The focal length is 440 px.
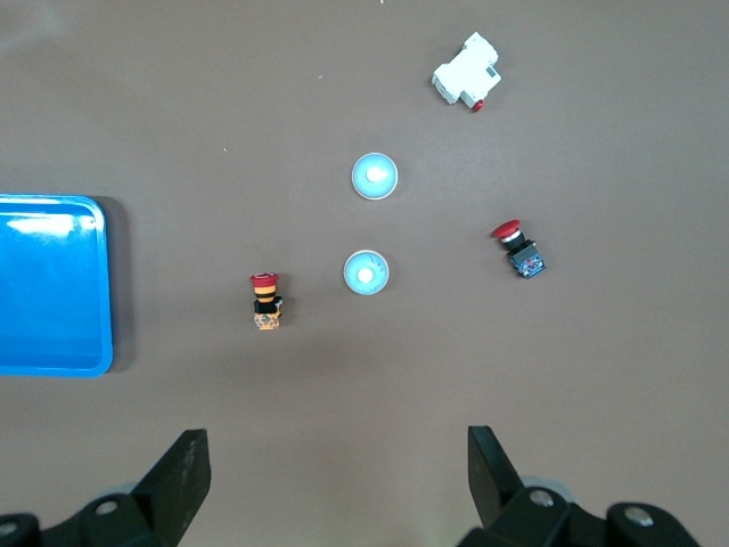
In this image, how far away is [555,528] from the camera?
0.09m

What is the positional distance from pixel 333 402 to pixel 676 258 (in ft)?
1.76

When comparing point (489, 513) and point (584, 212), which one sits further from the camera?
point (584, 212)

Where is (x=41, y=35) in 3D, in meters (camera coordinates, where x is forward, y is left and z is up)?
(0.607, 0.452, 0.332)

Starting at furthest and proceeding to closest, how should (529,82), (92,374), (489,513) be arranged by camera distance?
(92,374)
(529,82)
(489,513)

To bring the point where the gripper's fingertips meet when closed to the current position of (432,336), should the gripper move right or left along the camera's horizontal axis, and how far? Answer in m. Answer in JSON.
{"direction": "right", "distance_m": 0.106}

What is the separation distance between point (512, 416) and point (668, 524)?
609 millimetres

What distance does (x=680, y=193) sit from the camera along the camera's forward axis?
606mm

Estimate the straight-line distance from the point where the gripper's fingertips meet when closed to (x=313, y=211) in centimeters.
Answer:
49.3

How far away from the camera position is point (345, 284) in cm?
64.2

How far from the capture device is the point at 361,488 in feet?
2.25

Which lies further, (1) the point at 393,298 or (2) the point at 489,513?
(1) the point at 393,298

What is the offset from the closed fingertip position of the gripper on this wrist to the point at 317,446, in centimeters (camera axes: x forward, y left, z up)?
(51.4, 6.6, -20.4)

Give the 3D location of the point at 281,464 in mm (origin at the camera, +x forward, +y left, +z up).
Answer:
(685, 133, -295)

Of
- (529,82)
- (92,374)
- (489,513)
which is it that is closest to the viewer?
(489,513)

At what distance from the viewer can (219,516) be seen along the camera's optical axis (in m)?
0.70

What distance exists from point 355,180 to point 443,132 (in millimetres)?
138

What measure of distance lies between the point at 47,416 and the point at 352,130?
648 millimetres

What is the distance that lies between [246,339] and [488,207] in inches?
15.75

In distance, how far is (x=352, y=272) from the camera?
0.61 meters

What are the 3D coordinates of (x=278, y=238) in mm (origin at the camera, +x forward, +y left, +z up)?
(636, 128, 53)

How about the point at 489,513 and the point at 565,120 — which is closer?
the point at 489,513

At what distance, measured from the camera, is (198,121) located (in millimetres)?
617

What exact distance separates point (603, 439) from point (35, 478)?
0.90 m

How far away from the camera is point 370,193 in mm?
610

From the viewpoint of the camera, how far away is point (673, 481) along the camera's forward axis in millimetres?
664

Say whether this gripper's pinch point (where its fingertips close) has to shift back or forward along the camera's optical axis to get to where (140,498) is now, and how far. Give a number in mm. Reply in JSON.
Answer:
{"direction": "back", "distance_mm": 51}
